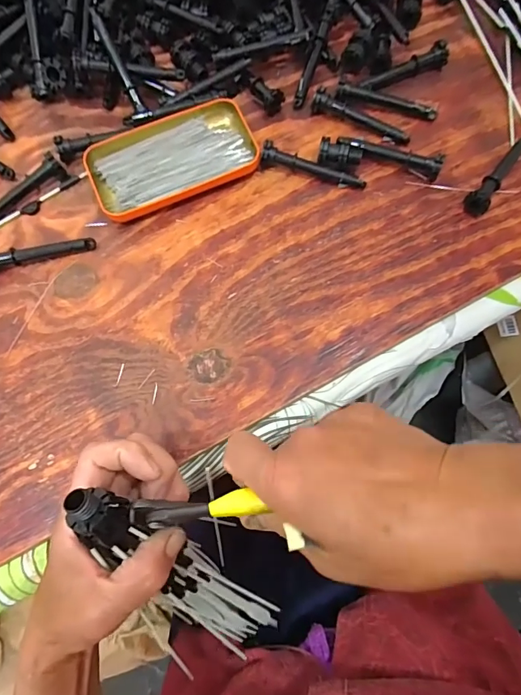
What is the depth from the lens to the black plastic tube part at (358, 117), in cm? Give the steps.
Edges: (313, 96), (405, 145)
True size parallel to the image plane ≈ 9.3 cm
Size in pixels = √((405 - 313)² + (145 - 96)²) = 104 px
Focal length ≈ 430 px
Distance = focal length × true size / size in pixels = 430 × 9.3 / 104 = 38.5 cm
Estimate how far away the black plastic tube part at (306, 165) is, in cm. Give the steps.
Edges: (261, 154), (364, 181)
True size parallel to the image plane ≈ 9.3 cm
Size in pixels = √((364 - 261)² + (181 - 154)²) = 106 px
Distance = focal length × true size / size in pixels = 430 × 9.3 / 106 = 37.7 cm
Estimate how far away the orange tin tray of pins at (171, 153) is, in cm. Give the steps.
Edges: (92, 190), (250, 128)
True size parallel to the image plane ≈ 14.9 cm
Size in pixels = √((250 - 92)² + (190 - 128)²) = 170 px
Distance = focal length × true size / size in pixels = 430 × 14.9 / 170 = 37.7 cm
